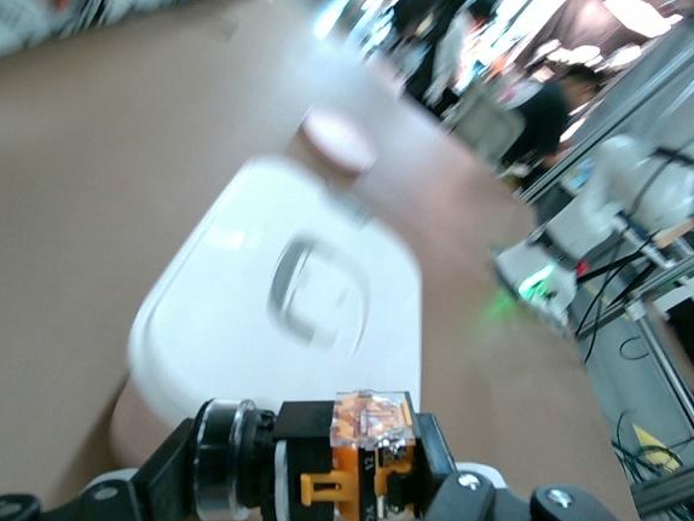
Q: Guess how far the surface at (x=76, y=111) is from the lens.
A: 0.646 m
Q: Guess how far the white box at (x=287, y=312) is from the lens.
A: 0.393 m
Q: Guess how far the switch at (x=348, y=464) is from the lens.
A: 0.127 m
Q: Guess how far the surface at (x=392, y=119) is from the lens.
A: 1.492 m
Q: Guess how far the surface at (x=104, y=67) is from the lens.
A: 0.761 m
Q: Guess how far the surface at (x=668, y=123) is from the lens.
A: 0.820 m
